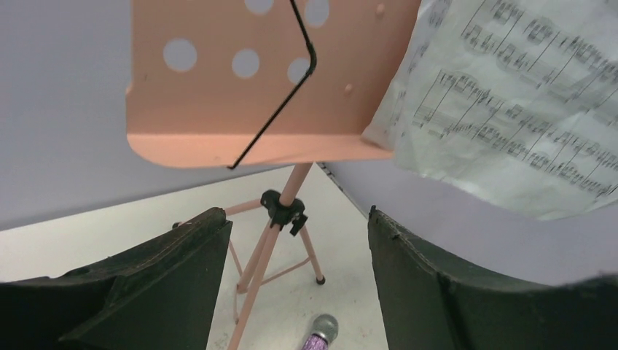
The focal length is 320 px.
Question: If the camera rolled a full turn around its lens axis, which side of the image would the sheet-music page at (509,134) be on, right or left?
Answer: Right.

Question: If you push the sheet-music page at (509,134) sideways from its right side, as seen from the camera, does it move toward the gripper or away from the gripper?
Answer: Toward the gripper.

